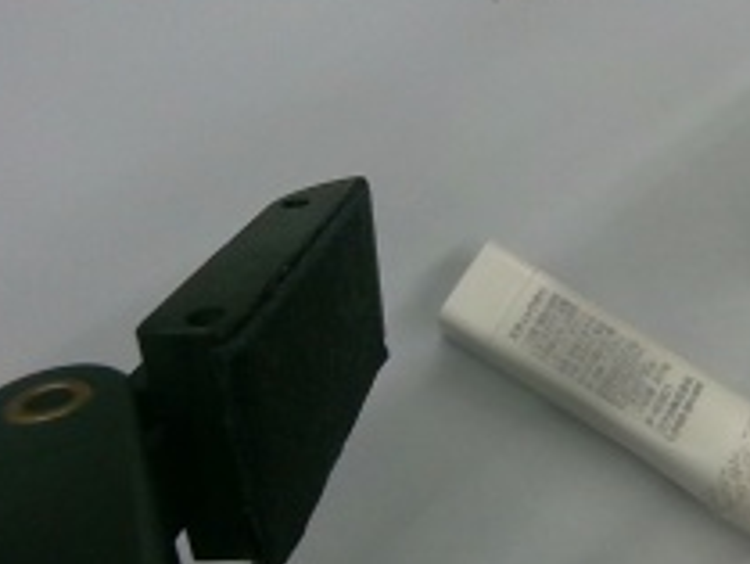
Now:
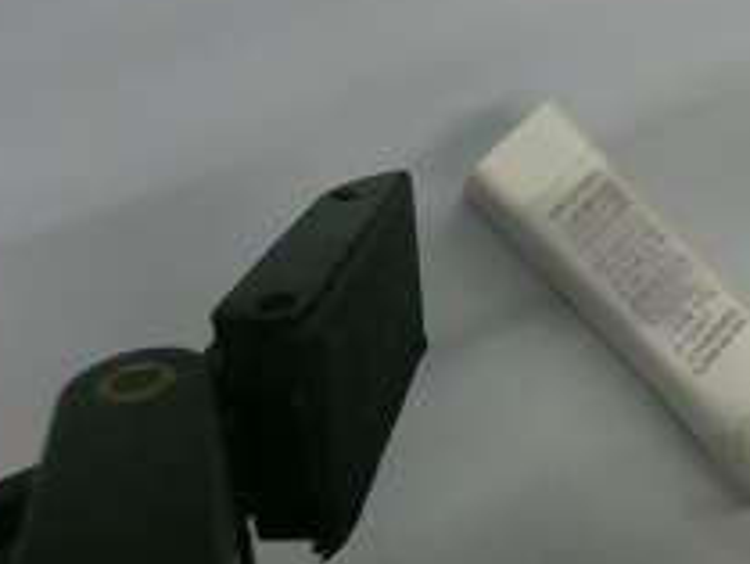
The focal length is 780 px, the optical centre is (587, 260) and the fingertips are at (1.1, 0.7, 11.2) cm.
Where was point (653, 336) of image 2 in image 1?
[624, 416]
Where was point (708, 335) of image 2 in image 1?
[672, 404]
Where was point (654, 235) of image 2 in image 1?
[605, 329]
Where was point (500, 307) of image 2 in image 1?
[494, 421]
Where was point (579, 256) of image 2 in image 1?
[544, 364]
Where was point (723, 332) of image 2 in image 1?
[684, 398]
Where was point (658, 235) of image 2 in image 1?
[608, 329]
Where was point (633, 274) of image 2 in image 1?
[594, 368]
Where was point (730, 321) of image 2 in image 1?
[689, 387]
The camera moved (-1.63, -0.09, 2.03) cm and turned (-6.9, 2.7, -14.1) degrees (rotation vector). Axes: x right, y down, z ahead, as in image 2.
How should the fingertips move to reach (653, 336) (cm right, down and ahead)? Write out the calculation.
Match in image 1: (624, 416)
Lens distortion: small
With the camera's turn undone = (624, 416) rotated by (6.9, -2.7, 14.1) degrees = (560, 321)
Disparity in x = 560 - 653 = -93 px
Pixels from centre = 560 - 587 = -27 px
Depth = (focal length · move right - pixels from centre · move ahead) / disparity = (780 · (-1.63) - (-27) · 2.03) / (-93) = (-1271.4 - (-54.81)) / (-93) = -1216.59 / (-93) = 13.1 cm
Right of the camera = (x - centre x) · depth / focal length = (653 - 587) · 13.1 / 780 = 1.1 cm
Down from the camera = (y - centre y) · depth / focal length = (336 - 260) · 13.1 / 780 = 1.3 cm
Offset = (right, down, depth) - fingertips = (1.1, 1.3, 13.1) - (1.1, 0.7, 11.2) = (0.0, 0.6, 1.9) cm
Between the fingers? no
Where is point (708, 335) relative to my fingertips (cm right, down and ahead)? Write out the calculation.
Match in image 1: (672, 404)
Lens distortion: small
With the camera's turn undone = (672, 404) rotated by (6.9, -2.7, 14.1) degrees = (609, 321)
Disparity in x = 609 - 708 = -99 px
Pixels from centre = 609 - 587 = 22 px
Depth = (focal length · move right - pixels from centre · move ahead) / disparity = (780 · (-1.63) - 22 · 2.03) / (-99) = (-1271.4 - 44.66) / (-99) = -1316.06 / (-99) = 13.3 cm
Right of the camera = (x - centre x) · depth / focal length = (708 - 587) · 13.3 / 780 = 2.1 cm
Down from the camera = (y - centre y) · depth / focal length = (335 - 260) · 13.3 / 780 = 1.3 cm
Offset = (right, down, depth) - fingertips = (2.1, 1.3, 13.3) - (1.1, 0.7, 11.2) = (1.0, 0.6, 2.1) cm
Between the fingers? no
